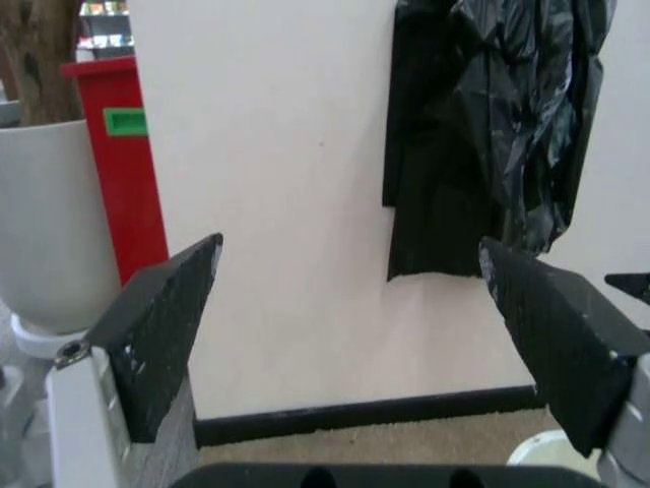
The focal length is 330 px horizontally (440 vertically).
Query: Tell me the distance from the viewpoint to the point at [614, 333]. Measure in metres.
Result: About 0.076 metres.
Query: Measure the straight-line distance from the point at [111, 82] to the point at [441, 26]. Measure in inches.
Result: Looks like 23.4 inches.
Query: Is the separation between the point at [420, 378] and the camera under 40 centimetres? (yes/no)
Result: No
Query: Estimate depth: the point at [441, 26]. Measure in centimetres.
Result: Around 47.8 centimetres.
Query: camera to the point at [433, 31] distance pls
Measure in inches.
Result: About 19.1 inches.
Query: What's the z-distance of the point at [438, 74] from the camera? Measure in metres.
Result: Around 0.494 metres.
